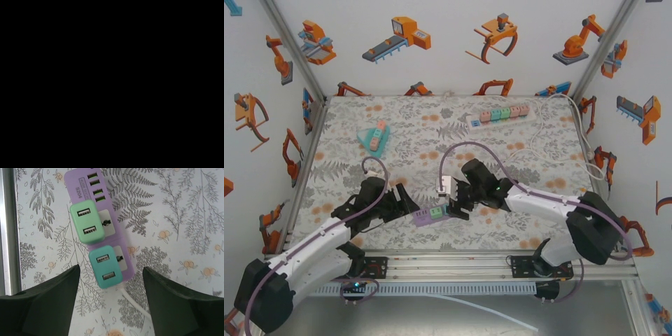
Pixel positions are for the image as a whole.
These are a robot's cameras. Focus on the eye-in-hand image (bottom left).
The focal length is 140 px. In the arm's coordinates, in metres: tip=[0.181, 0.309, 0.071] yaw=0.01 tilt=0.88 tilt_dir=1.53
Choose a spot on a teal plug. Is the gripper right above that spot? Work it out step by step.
Teal plug: at (105, 267)
Spot straight below the gripper: (111, 269)
Error right in the picture ≈ -0.007 m
Error up in the picture ≈ 0.002 m
Picture right, in the arm's axes = (cos(yaw), sin(yaw)) = (cos(0.01), sin(0.01)) = (1.000, 0.010)
Picture up, in the arm's axes = (-sin(yaw), cos(yaw)) = (-0.010, 1.000)
Move = error right × picture right + error up × picture up = -0.007 × (1.000, 0.010) + 0.002 × (-0.010, 1.000) = (-0.007, 0.002) m
Goal = tip + move = (0.181, 0.309) + (-0.007, 0.002) = (0.174, 0.311) m
Length of the move = √((-0.007)² + 0.002²) = 0.007 m
Lined up (within 0.02 m)? 0.007 < 0.02, so yes
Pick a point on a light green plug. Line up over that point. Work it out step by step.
Light green plug: at (86, 222)
Spot straight below the gripper: (111, 269)
Error right in the picture ≈ -0.026 m
Error up in the picture ≈ 0.046 m
Picture right, in the arm's axes = (cos(yaw), sin(yaw)) = (cos(0.01), sin(0.01)) = (1.000, 0.010)
Picture up, in the arm's axes = (-sin(yaw), cos(yaw)) = (-0.010, 1.000)
Move = error right × picture right + error up × picture up = -0.026 × (1.000, 0.010) + 0.046 × (-0.010, 1.000) = (-0.026, 0.046) m
Goal = tip + move = (0.181, 0.309) + (-0.026, 0.046) = (0.155, 0.355) m
Length of the move = √((-0.026)² + 0.046²) = 0.053 m
Lined up to begin with (within 0.02 m)? 0.053 ≥ 0.02, so no
